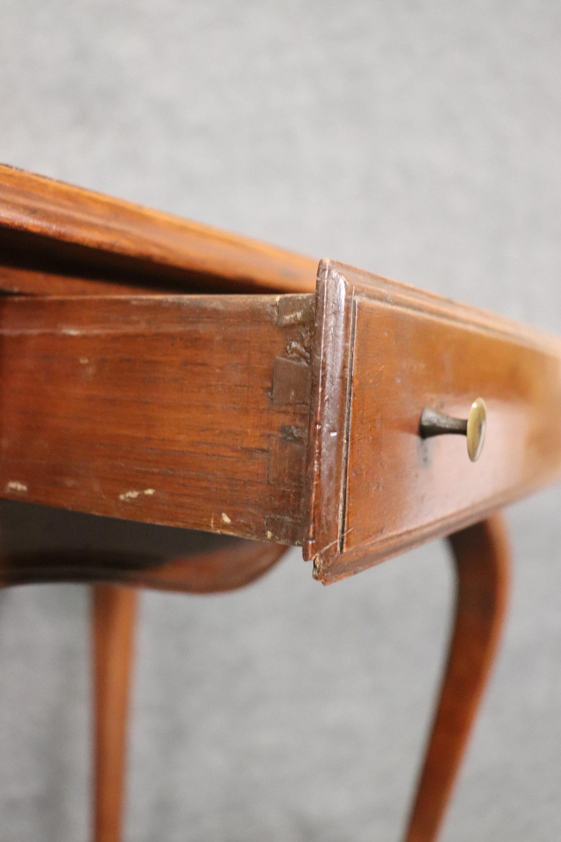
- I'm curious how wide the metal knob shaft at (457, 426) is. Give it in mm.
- 19 mm
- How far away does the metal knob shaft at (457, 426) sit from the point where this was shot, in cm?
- 32.1 cm
